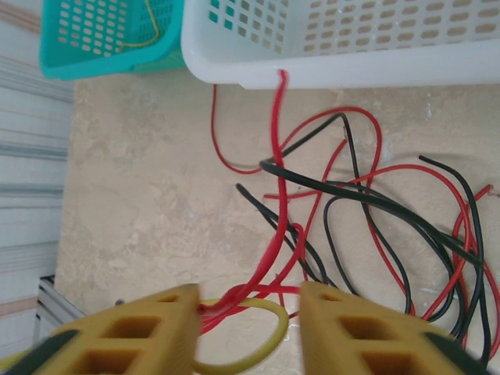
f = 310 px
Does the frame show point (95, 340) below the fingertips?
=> yes
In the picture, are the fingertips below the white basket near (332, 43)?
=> yes
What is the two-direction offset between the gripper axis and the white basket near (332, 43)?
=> right: 0.069 metres, then up: 0.063 metres
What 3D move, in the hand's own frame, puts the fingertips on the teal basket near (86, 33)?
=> left: 0.218 metres, then up: 0.071 metres, then forward: 0.377 metres
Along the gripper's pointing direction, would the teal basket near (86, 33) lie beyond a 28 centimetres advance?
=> yes
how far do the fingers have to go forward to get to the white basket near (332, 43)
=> 0.221 metres
